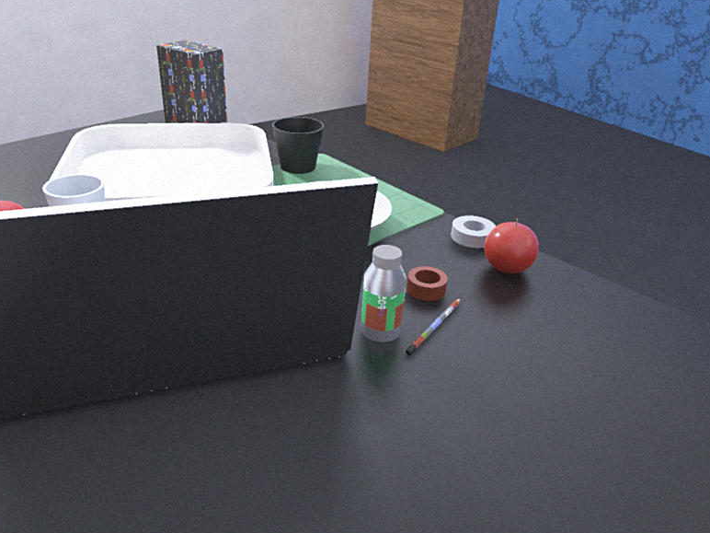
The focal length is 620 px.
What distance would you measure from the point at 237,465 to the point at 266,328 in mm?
125

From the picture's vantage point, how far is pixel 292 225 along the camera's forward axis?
0.505 m

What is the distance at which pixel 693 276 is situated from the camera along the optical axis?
2.441 metres

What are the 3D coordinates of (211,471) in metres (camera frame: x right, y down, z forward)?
(-0.119, 0.171, 0.515)

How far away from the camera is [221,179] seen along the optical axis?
3.316 feet

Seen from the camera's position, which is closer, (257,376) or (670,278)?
(257,376)

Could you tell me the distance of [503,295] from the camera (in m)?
0.766

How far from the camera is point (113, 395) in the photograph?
574 mm

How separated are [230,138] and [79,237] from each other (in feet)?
2.364

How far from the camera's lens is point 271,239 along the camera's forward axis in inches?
20.00

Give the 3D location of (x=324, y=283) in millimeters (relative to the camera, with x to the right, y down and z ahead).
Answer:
(-28, 16, 563)

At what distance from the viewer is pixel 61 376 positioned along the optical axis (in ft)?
1.762

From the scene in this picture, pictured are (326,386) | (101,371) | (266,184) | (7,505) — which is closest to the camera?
(7,505)

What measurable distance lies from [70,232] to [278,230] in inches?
6.06

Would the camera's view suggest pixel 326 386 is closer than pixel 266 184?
Yes

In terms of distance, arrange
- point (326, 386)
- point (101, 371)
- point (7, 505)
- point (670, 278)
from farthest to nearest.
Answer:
point (670, 278) > point (326, 386) > point (101, 371) > point (7, 505)

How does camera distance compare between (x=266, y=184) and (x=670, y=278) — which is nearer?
(x=266, y=184)

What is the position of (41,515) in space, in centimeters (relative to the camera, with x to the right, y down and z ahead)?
(-24.0, 19.1, 47.2)

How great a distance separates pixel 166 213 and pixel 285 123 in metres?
0.644

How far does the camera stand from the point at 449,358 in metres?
0.657

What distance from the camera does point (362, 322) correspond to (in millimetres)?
680

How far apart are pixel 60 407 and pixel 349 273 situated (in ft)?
0.952

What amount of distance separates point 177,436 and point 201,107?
725 millimetres
